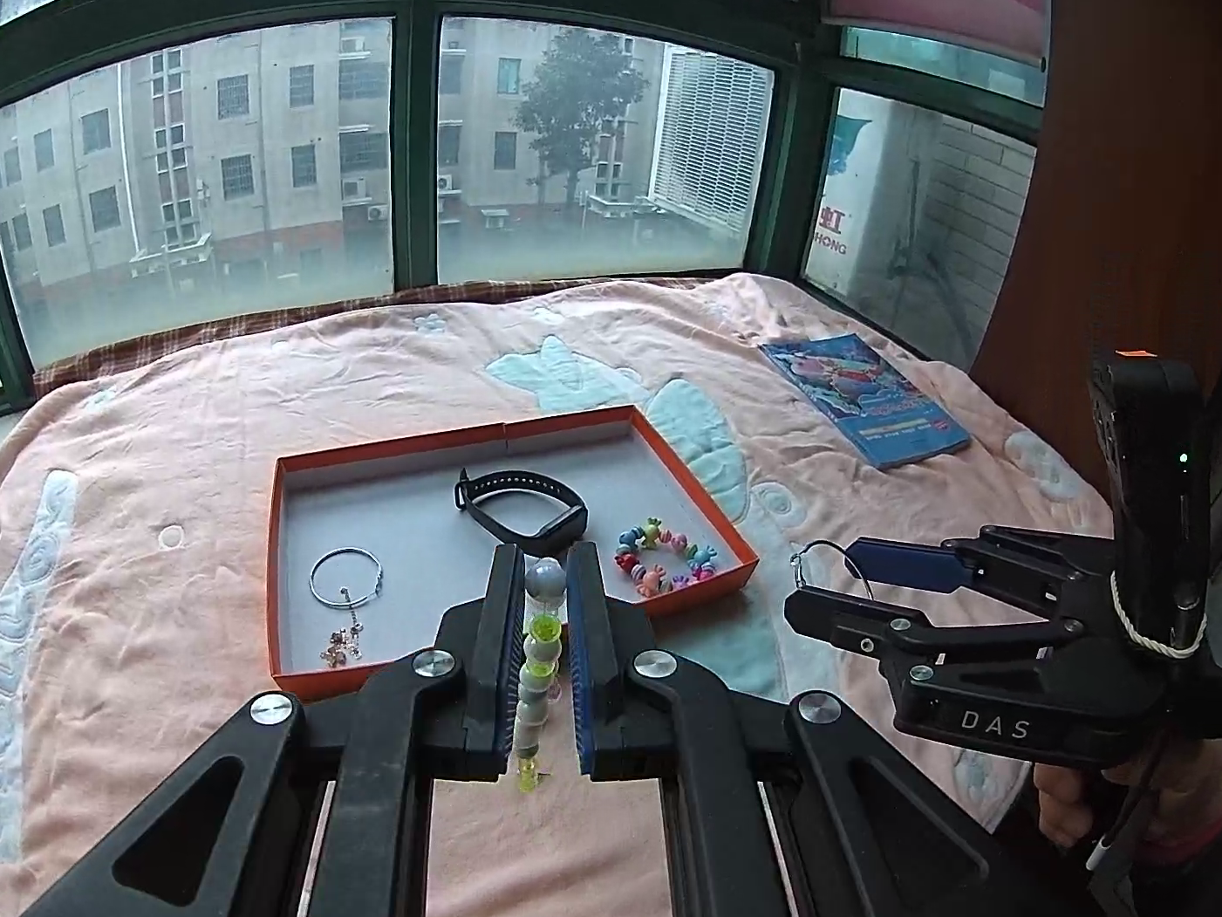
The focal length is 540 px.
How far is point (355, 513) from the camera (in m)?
0.370
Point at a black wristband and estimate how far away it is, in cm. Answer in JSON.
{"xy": [530, 482], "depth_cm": 40.2}
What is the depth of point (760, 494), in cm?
41.9
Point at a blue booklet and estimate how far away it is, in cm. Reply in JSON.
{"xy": [860, 392], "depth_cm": 54.4}
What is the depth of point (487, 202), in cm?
66.7
